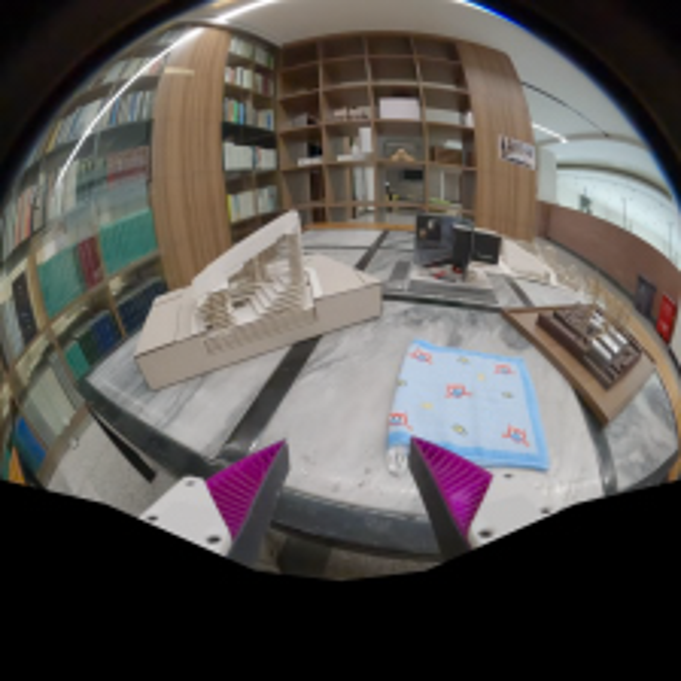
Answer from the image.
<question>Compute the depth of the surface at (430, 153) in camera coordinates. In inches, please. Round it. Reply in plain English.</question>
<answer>In this image, the depth of the surface at (430, 153) is roughly 102 in.</answer>
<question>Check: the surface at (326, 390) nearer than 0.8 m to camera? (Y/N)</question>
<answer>Y</answer>
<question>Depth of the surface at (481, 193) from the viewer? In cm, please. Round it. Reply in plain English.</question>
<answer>The surface at (481, 193) is at a depth of 215 cm.</answer>
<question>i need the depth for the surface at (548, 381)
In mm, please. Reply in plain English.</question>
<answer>Looking through the camera, the surface at (548, 381) is about 394 mm away.</answer>
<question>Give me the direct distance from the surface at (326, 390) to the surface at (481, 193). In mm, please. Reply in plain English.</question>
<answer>The surface at (326, 390) and the surface at (481, 193) are 2776 mm apart.</answer>
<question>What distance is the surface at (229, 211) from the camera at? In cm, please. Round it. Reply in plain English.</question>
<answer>The surface at (229, 211) sits 197 cm from the camera.</answer>
